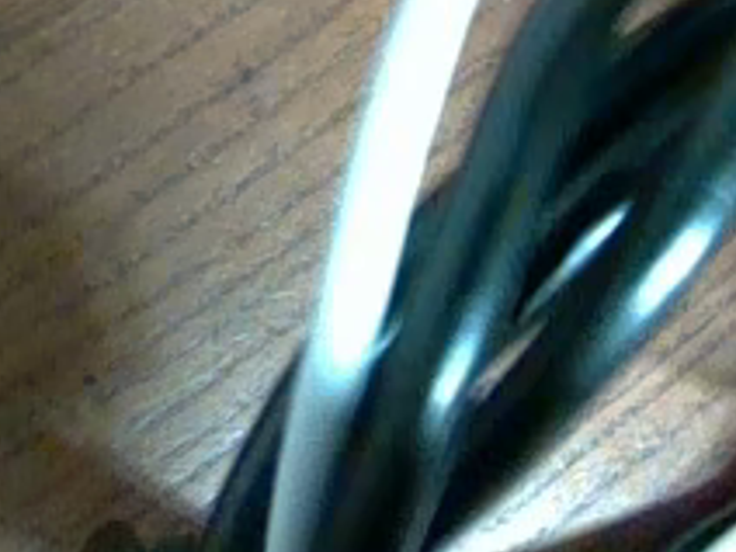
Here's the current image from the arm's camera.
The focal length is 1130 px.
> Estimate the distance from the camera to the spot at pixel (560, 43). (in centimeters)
8.5 centimetres
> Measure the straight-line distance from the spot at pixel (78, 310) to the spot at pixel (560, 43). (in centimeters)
6.3 centimetres
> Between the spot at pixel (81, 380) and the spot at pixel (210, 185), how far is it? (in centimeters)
2.6 centimetres
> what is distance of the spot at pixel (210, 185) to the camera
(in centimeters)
12.6 centimetres
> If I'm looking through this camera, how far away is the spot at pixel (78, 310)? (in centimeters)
12.2 centimetres
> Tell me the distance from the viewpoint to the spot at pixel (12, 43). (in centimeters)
11.8 centimetres
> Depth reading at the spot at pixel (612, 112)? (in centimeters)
8.6 centimetres
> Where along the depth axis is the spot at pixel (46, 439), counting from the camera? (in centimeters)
12.2 centimetres
